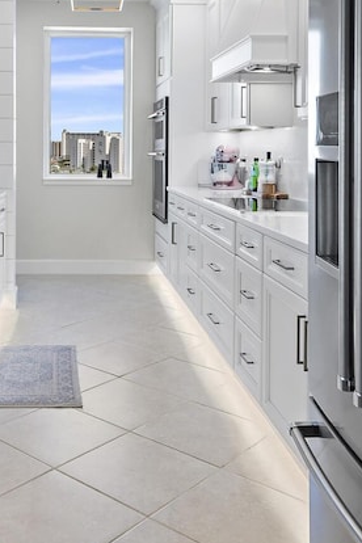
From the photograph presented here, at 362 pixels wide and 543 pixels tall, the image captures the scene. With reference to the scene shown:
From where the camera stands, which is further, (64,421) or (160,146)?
(160,146)

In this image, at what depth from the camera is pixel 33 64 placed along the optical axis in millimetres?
5872

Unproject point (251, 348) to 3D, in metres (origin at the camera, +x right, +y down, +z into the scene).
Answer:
(0.29, 0.32, 2.96)

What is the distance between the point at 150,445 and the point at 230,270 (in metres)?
0.97

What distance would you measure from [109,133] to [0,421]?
3951 millimetres

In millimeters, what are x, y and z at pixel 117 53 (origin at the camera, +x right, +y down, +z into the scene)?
(-624, -2167, 6159)

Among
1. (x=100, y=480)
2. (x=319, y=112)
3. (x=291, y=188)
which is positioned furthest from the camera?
(x=291, y=188)

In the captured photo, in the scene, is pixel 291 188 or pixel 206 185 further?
pixel 206 185

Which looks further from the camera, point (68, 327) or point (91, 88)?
point (91, 88)

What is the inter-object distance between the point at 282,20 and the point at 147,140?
3.14 metres

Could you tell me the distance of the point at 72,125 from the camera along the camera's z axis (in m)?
6.18

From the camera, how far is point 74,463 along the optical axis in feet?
8.33

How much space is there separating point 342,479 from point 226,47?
3.13 metres

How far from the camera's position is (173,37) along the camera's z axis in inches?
201

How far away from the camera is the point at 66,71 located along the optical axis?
607 centimetres

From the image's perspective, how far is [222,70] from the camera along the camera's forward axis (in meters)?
3.88

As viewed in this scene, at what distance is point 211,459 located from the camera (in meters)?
2.65

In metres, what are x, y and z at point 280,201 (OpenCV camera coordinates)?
(0.56, -0.42, 3.77)

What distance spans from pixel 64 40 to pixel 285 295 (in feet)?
14.8

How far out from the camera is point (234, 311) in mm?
3224

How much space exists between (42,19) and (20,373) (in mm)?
3807

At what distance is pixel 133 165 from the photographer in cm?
622

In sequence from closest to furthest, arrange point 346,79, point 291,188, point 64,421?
point 346,79 < point 64,421 < point 291,188
